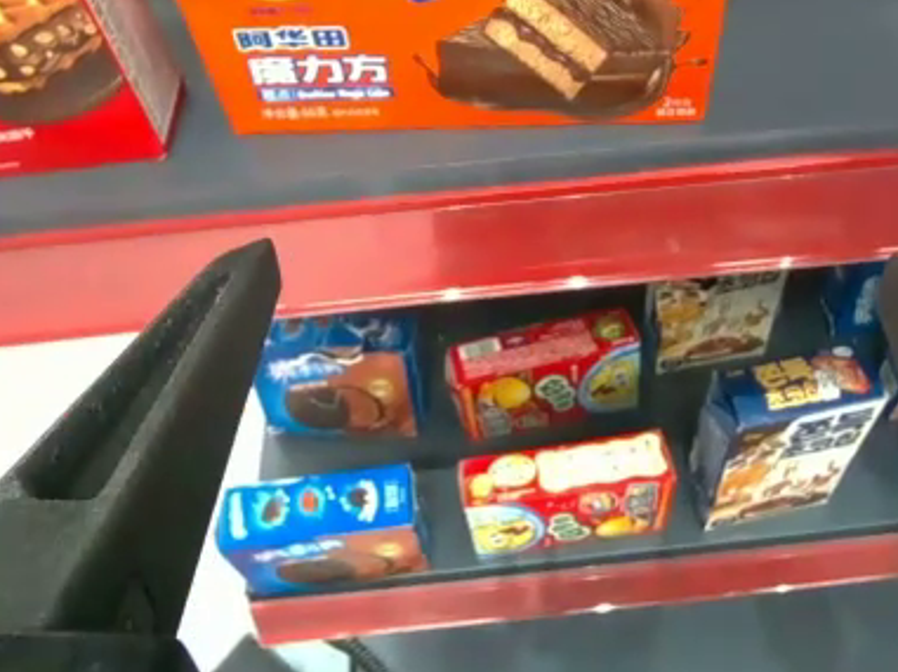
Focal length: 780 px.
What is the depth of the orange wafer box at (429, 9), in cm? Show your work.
True span ≈ 16.8 cm
Endpoints: (182, 9), (724, 9)
Apparent span = 724 − 182 = 542 px
Distance = focal length × true span / apparent span = 780 × 16.8 / 542 = 24.2 cm
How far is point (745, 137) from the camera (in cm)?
26.5
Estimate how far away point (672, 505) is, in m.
0.603
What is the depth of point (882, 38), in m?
0.298
